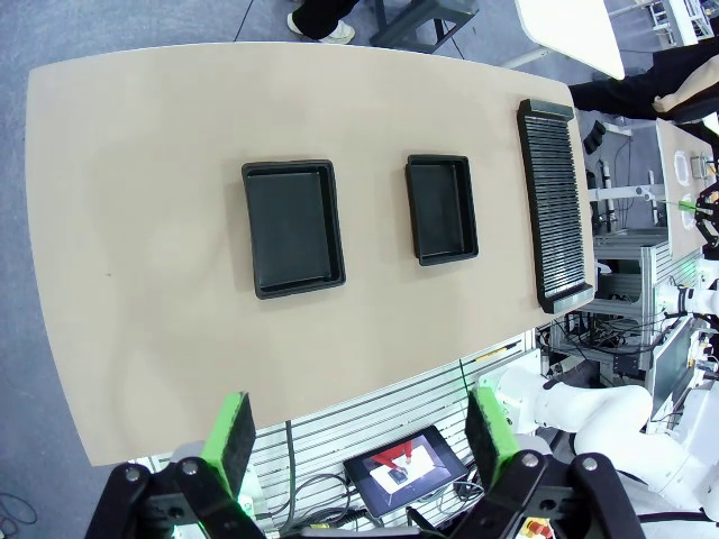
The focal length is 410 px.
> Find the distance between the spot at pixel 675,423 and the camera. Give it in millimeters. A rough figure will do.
1699mm
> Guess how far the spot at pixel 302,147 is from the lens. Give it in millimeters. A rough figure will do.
598mm
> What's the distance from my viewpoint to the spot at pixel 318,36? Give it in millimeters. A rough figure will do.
1425mm
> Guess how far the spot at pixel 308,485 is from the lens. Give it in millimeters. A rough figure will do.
784mm
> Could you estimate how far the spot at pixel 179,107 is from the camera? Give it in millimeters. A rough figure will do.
507mm
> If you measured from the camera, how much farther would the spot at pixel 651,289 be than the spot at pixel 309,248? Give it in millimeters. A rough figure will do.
915mm
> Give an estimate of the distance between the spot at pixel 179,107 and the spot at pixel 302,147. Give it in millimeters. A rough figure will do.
199mm
